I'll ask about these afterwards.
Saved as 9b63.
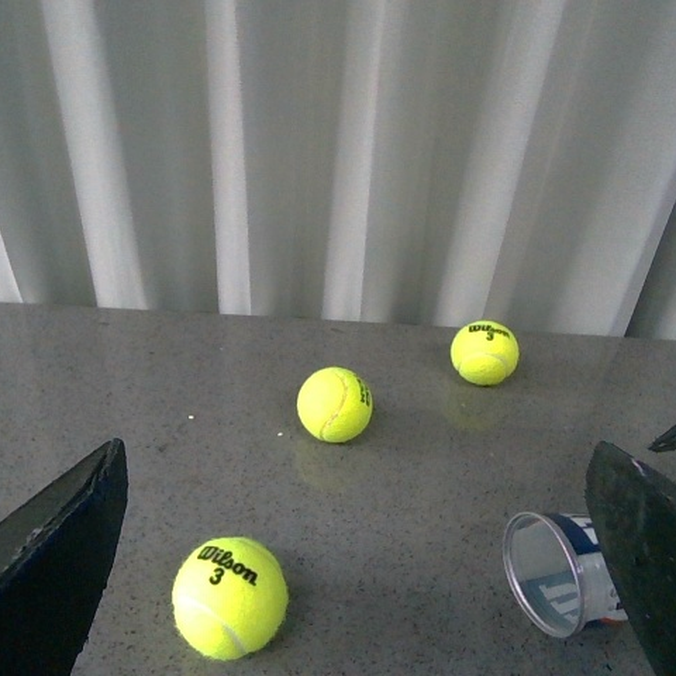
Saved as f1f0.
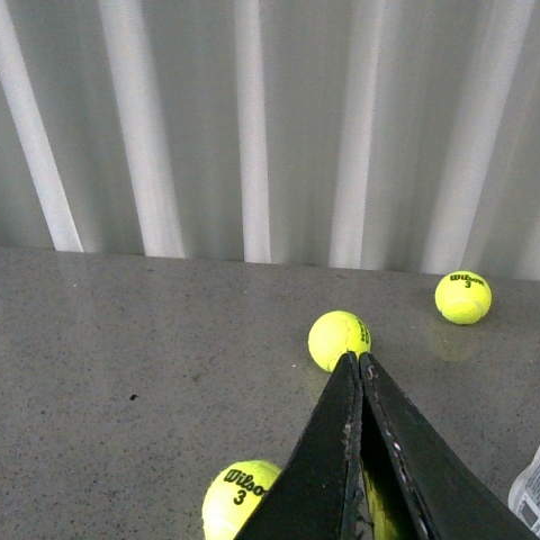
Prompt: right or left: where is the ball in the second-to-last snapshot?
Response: left

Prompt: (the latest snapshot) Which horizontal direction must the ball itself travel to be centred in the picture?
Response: left

